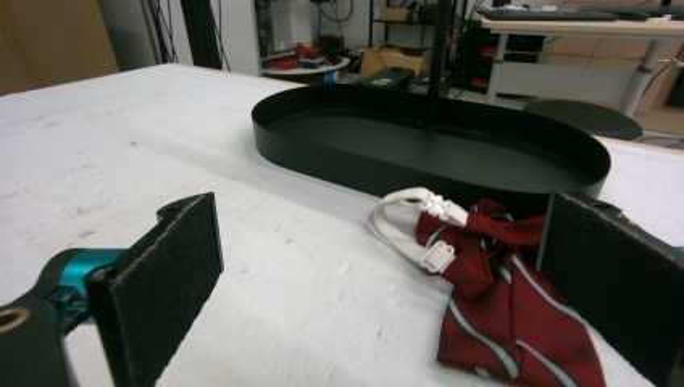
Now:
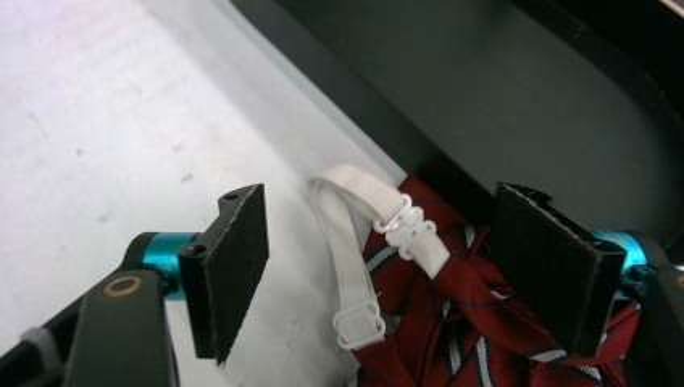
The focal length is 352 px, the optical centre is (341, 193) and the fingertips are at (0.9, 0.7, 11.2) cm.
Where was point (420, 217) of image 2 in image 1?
[442, 199]
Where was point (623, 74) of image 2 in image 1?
[513, 145]
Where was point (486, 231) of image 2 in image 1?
[481, 204]
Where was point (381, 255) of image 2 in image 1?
[431, 239]
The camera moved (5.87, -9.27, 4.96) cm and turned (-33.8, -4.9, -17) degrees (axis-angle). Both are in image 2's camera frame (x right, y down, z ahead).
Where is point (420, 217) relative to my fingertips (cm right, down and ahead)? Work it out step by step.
Match in image 1: (442, 199)
Lens distortion: small
With the camera's turn undone = (442, 199) rotated by (33.8, 4.9, 17) degrees = (523, 10)
Parallax in y = 10 − 217 = -207 px
Pixels from centre = 10 − 193 = -183 px
Depth = (focal length × move down − pixels from centre × move ahead) ÷ parallax = (352 × (-9.27) − (-183) × 4.96) ÷ (-207) = (-3263.04 − (-907.68)) ÷ (-207) = -2355.36 ÷ (-207) = 11.4 cm
Right of the camera = (x − centre x) × depth ÷ focal length = (420 − 341) × 11.4 ÷ 352 = 2.6 cm
Down from the camera = (y − centre y) × depth ÷ focal length = (217 − 193) × 11.4 ÷ 352 = 0.8 cm
From the fingertips = (right, down, depth) − fingertips = (2.6, 0.8, 11.4) − (0.9, 0.7, 11.2) = (1.7, 0.1, 0.2) cm
Between the fingers? yes
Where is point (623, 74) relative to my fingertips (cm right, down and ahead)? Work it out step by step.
Match in image 1: (513, 145)
Lens distortion: small
With the camera's turn undone = (513, 145) rotated by (33.8, 4.9, 17) degrees = (651, -38)
Parallax in y = -38 − 74 = -112 px
Pixels from centre = -38 − 193 = -231 px
Depth = (focal length × move down − pixels from centre × move ahead) ÷ parallax = (352 × (-9.27) − (-231) × 4.96) ÷ (-112) = (-3263.04 − (-1145.76)) ÷ (-112) = -2117.28 ÷ (-112) = 18.9 cm
Right of the camera = (x − centre x) × depth ÷ focal length = (623 − 341) × 18.9 ÷ 352 = 15.1 cm
Down from the camera = (y − centre y) × depth ÷ focal length = (74 − 193) × 18.9 ÷ 352 = -6.4 cm
From the fingertips = (right, down, depth) − fingertips = (15.1, -6.4, 18.9) − (0.9, 0.7, 11.2) = (14.2, -7.1, 7.7) cm
Between the fingers? no
